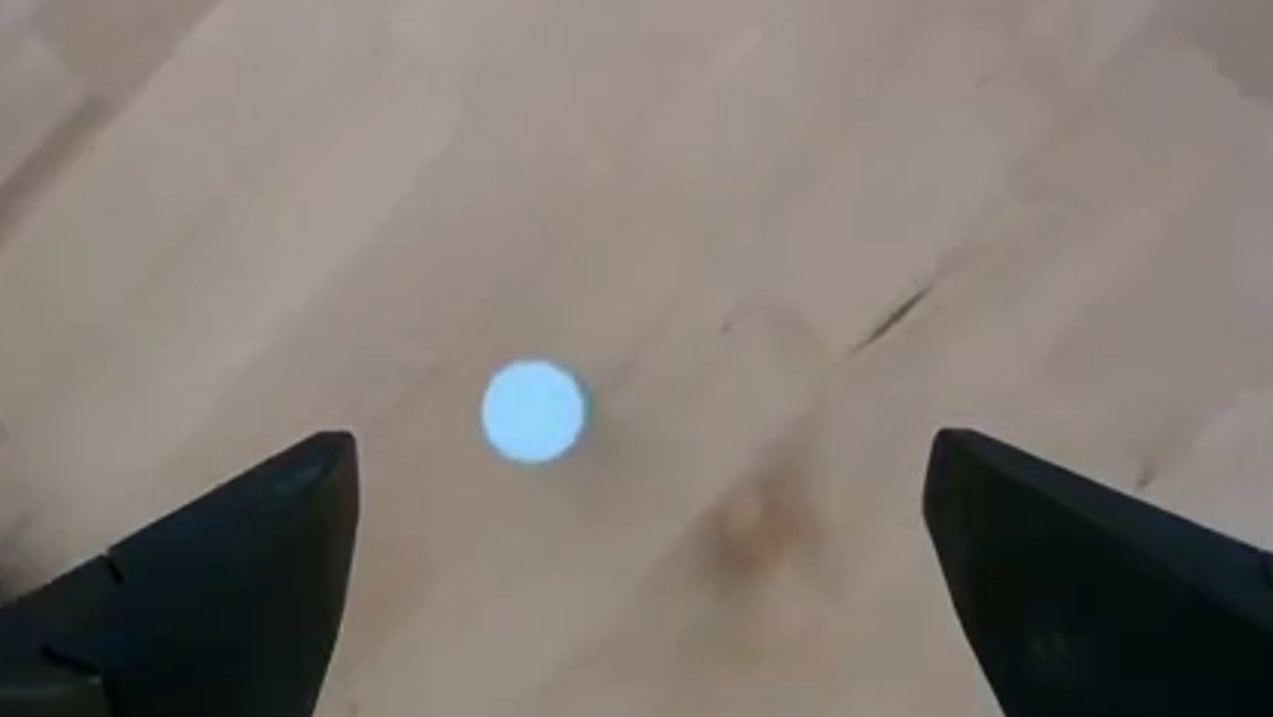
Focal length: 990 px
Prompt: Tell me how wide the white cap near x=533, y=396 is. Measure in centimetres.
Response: ~2.7 centimetres

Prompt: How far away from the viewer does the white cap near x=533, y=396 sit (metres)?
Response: ~0.257 metres

